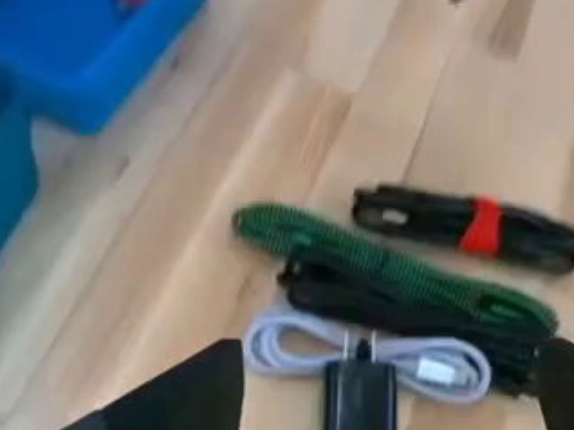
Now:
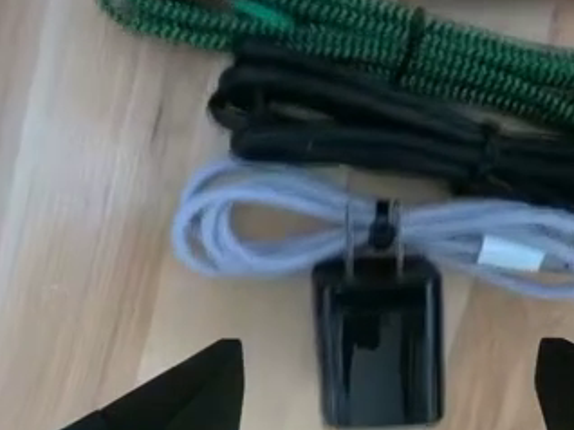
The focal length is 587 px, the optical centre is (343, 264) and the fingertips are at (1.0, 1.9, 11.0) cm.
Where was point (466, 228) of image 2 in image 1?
[410, 351]
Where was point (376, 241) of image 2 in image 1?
[359, 354]
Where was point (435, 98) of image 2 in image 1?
[394, 290]
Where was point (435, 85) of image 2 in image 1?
[394, 284]
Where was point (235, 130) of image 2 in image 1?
[289, 289]
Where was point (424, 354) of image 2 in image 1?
[386, 413]
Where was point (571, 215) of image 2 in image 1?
[468, 344]
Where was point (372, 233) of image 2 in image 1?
[357, 351]
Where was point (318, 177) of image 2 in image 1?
[331, 322]
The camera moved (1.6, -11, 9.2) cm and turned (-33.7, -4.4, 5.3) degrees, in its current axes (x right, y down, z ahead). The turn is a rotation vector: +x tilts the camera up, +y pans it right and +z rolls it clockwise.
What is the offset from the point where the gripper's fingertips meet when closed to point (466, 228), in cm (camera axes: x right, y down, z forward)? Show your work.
Match in image 1: (410, 351)
Lens distortion: small
Corrected for the turn = (410, 351) rotated by (33.7, 4.4, -5.3) degrees = (457, -24)
Parallax in y = -24 - 228 = -252 px
Pixels from centre = -24 - 264 = -288 px
Depth = (focal length * move down - pixels from centre * move ahead) / parallax = (587 * (-11) - (-288) * 9.2) / (-252) = (-6457 - (-2649.6)) / (-252) = -3807.4 / (-252) = 15.1 cm
Right of the camera = (x - centre x) * depth / focal length = (466 - 343) * 15.1 / 587 = 3.2 cm
Down from the camera = (y - centre y) * depth / focal length = (228 - 264) * 15.1 / 587 = -0.9 cm
Offset = (right, down, depth) - fingertips = (3.2, -0.9, 15.1) - (1.0, 1.9, 11.0) = (2.2, -2.8, 4.1) cm
Between the fingers? no
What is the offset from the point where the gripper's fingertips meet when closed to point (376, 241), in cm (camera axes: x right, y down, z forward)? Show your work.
Match in image 1: (359, 354)
Lens distortion: small
Corrected for the turn = (359, 354) rotated by (33.7, 4.4, -5.3) degrees = (401, -14)
Parallax in y = -14 - 241 = -255 px
Pixels from centre = -14 - 264 = -278 px
Depth = (focal length * move down - pixels from centre * move ahead) / parallax = (587 * (-11) - (-278) * 9.2) / (-255) = (-6457 - (-2557.6)) / (-255) = -3899.4 / (-255) = 15.3 cm
Right of the camera = (x - centre x) * depth / focal length = (376 - 343) * 15.3 / 587 = 0.9 cm
Down from the camera = (y - centre y) * depth / focal length = (241 - 264) * 15.3 / 587 = -0.6 cm
Offset = (right, down, depth) - fingertips = (0.9, -0.6, 15.3) - (1.0, 1.9, 11.0) = (-0.1, -2.5, 4.3) cm
Between the fingers? no
